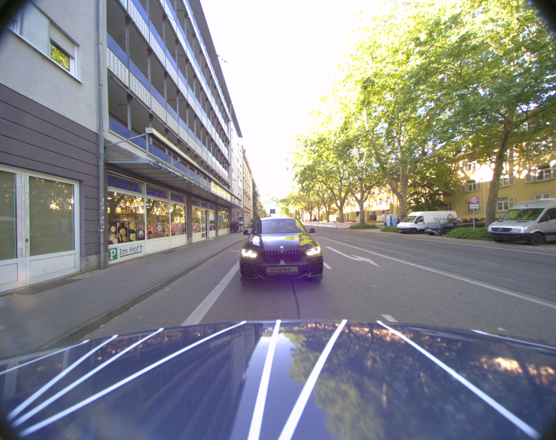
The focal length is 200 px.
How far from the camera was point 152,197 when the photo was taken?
9824 millimetres

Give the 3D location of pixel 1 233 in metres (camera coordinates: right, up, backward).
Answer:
(-5.29, -0.21, -3.72)

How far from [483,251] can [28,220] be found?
1600cm

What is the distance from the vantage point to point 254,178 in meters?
57.6

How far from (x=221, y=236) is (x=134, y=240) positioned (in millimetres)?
12420

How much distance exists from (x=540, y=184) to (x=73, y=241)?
36.0 metres

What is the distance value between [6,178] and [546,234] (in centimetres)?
2138

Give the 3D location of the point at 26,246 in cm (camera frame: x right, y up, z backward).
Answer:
(-531, -51, -411)

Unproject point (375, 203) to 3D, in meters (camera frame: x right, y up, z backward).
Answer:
(25.32, 4.85, -51.33)

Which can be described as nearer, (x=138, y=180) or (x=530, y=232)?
(x=138, y=180)

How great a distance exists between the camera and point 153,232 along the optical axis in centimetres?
855

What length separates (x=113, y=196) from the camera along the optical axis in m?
6.33

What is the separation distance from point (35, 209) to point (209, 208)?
12.1 meters

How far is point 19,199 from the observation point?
3.96 m

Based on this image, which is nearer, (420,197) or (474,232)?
(474,232)

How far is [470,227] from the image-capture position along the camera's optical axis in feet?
50.4

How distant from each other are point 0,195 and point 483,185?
3914 cm

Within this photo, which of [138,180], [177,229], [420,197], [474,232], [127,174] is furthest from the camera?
[420,197]

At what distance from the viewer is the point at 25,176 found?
13.1 feet

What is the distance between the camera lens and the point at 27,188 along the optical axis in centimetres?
415

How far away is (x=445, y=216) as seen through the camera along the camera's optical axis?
20151mm

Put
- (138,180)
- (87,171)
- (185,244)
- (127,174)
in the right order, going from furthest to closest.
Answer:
(185,244)
(138,180)
(127,174)
(87,171)

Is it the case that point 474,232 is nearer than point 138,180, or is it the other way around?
point 138,180
